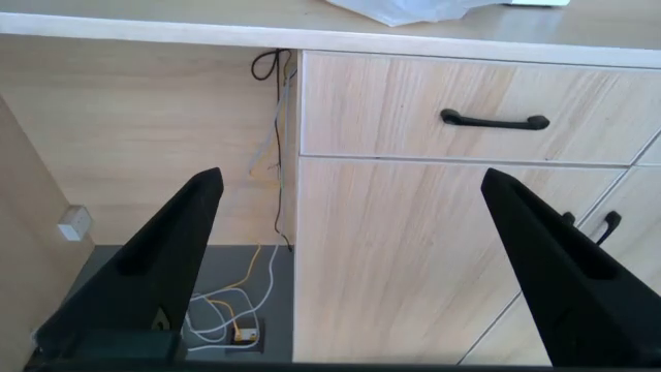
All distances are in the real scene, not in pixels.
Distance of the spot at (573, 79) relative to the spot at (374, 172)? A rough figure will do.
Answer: Straight line: 24 cm.
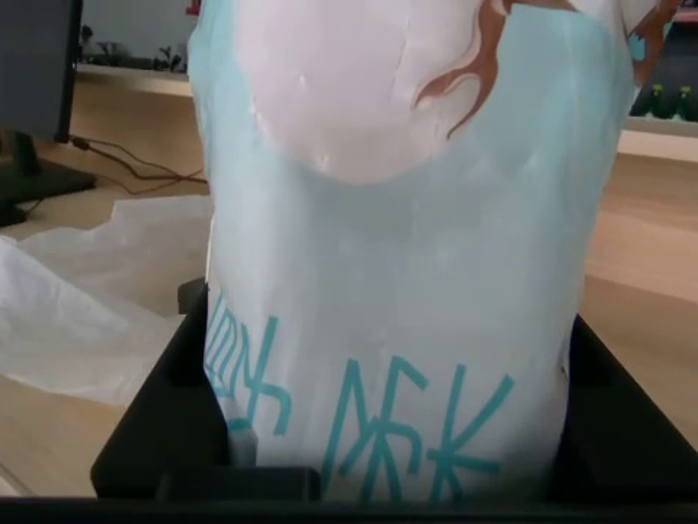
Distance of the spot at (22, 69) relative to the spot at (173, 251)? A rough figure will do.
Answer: Straight line: 43 cm.
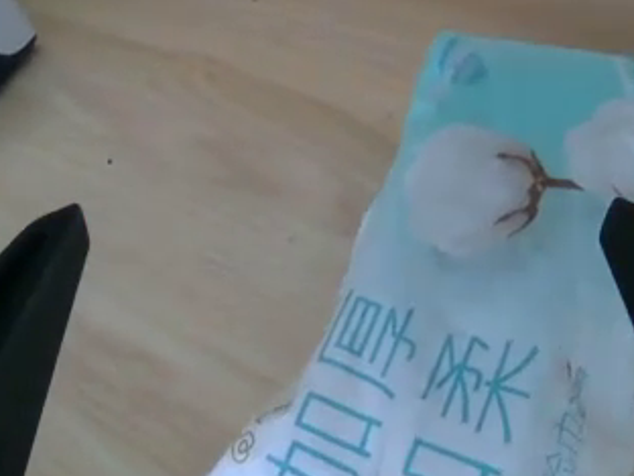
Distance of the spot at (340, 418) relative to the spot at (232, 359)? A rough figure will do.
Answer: Straight line: 13 cm.
